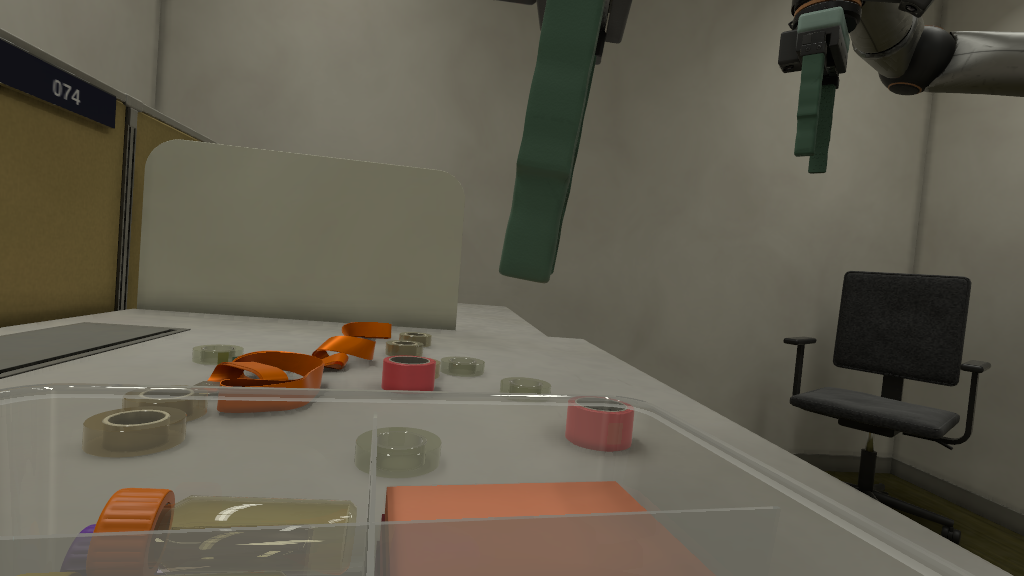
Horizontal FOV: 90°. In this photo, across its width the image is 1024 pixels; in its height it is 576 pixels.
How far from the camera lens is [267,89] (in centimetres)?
214.9

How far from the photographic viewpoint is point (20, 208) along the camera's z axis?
23.35 inches

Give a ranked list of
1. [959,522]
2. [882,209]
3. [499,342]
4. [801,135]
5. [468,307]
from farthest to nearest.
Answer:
[882,209] → [959,522] → [468,307] → [499,342] → [801,135]

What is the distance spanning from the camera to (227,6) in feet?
6.938

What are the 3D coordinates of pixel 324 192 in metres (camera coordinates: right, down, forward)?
(-0.294, -0.150, 0.812)

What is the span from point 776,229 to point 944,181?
80.7cm

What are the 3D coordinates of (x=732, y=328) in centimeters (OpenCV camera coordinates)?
(104.5, 19.2, 245.7)

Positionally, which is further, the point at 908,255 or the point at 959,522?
the point at 908,255

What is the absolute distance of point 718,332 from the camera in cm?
244.9

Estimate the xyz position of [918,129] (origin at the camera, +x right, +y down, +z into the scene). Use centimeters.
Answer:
(198.5, -77.4, 253.1)

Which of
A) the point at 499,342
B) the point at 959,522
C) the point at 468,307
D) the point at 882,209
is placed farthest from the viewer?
the point at 882,209

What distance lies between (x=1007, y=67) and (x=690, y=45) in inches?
75.86

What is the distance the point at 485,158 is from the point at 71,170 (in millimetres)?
1720

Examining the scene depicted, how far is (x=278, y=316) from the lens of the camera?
81.1 cm

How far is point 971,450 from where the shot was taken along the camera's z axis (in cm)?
221.7

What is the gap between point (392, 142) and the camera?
2221 mm

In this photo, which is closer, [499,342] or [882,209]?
[499,342]

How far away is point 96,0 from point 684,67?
226.3 cm

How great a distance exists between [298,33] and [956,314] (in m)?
2.859

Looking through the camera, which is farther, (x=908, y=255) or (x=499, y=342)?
(x=908, y=255)

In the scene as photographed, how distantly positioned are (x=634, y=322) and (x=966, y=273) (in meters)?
1.470

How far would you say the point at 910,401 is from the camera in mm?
2520

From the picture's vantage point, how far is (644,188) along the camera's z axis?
2.371 m
